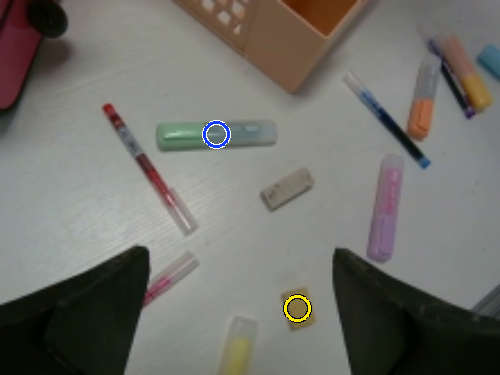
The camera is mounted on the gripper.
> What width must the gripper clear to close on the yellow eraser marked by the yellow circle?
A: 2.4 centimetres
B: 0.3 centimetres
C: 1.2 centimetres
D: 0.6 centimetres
A: 2.4 centimetres
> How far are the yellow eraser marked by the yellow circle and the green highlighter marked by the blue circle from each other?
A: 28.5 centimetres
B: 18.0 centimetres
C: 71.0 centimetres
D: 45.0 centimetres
B: 18.0 centimetres
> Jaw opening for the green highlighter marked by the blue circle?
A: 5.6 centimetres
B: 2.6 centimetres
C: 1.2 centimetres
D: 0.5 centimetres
B: 2.6 centimetres
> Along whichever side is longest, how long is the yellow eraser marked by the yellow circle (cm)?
3.5 centimetres
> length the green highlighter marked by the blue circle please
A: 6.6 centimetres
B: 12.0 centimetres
B: 12.0 centimetres
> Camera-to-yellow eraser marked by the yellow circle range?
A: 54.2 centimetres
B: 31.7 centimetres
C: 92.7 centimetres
B: 31.7 centimetres
